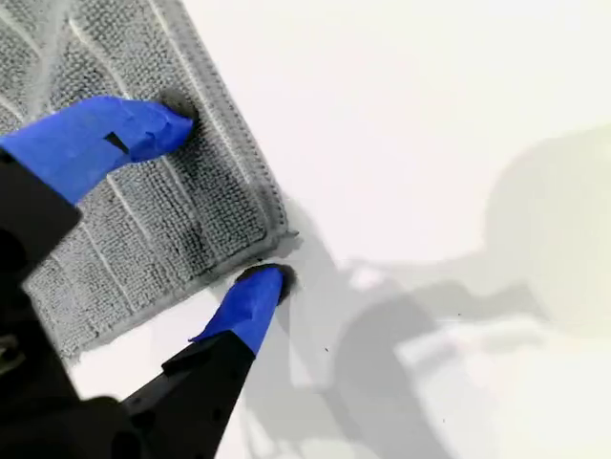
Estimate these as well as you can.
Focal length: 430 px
### Based on this photo, what's the distance between the point at (117, 274) and the point at (111, 338), in millimeters? Use a full sentence.
distance from the point at (117, 274) to the point at (111, 338) is roughly 35 millimeters

### The point at (280, 116) or the point at (111, 338): which one is nearer the camera? Use a full sentence.
The point at (280, 116) and the point at (111, 338) differ in depth, and the closer of them is the point at (280, 116).

### How far is the point at (390, 308) from the point at (280, 116), in millimeters? Use a full sentence.
Taking depth into account, the point at (390, 308) and the point at (280, 116) are 69 millimeters apart.

### What is the depth value of the point at (117, 274), in millimeters? Use a full sentence.
Along the camera's viewing axis, the point at (117, 274) is 171 millimeters out.

### Along the viewing direction, how far away is the point at (390, 308), in millimeters? Use a full sentence.
Measured from the camera, the point at (390, 308) is 136 millimeters away.

